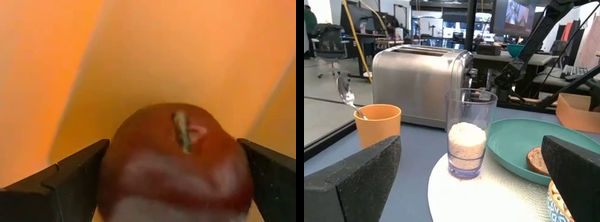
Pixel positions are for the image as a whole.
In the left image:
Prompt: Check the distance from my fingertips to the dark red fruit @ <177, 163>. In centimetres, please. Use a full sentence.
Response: From the end effector fingertips to the dark red fruit @ <177, 163> it is 3.8 cm.

